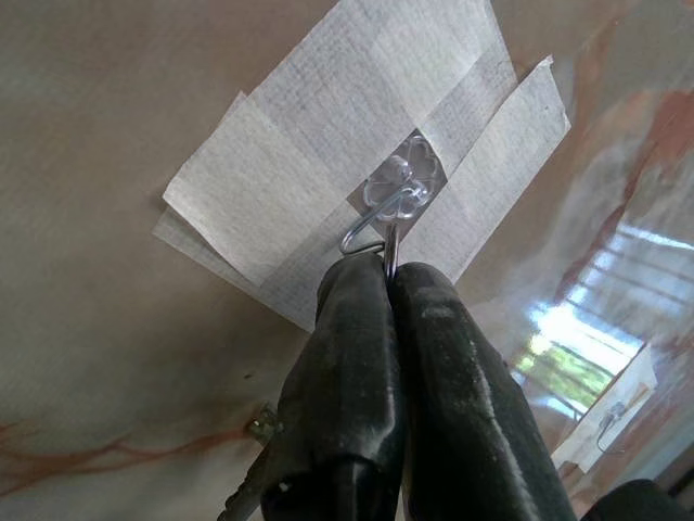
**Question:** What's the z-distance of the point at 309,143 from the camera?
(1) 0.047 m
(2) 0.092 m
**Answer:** (2) 0.092 m

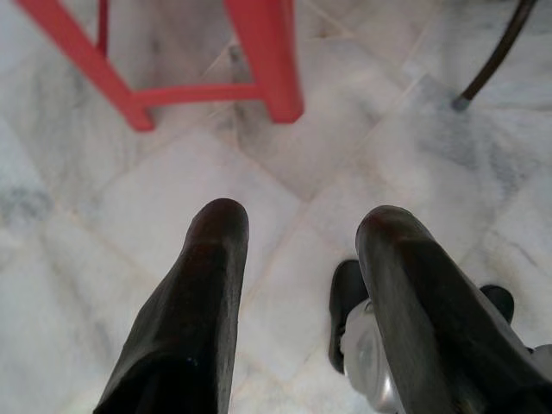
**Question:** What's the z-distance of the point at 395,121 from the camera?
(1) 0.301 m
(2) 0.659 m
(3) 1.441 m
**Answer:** (2) 0.659 m

